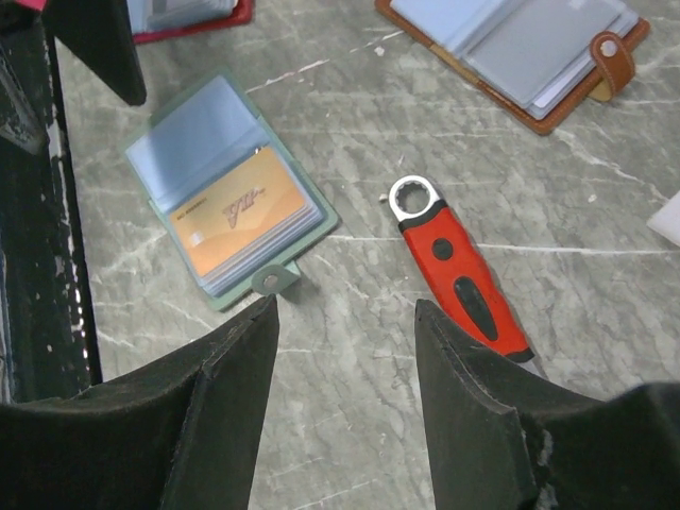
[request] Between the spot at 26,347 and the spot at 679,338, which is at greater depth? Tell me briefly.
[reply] The spot at 26,347 is further.
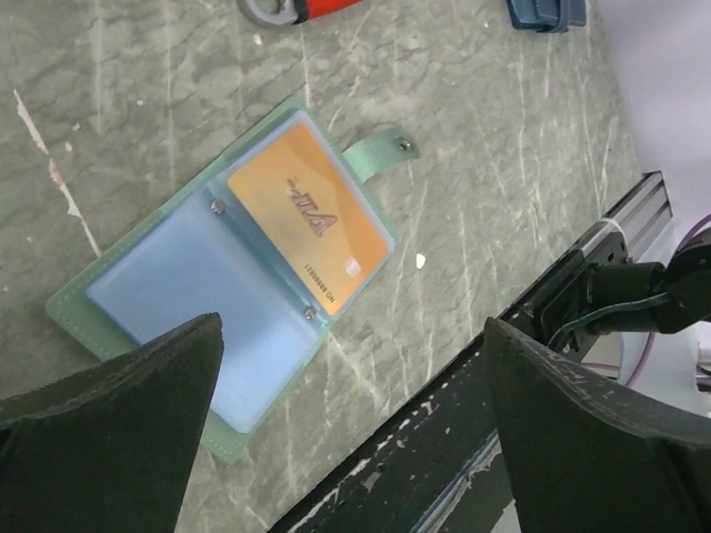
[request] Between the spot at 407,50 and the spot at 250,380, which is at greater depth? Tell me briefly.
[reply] The spot at 407,50 is further.
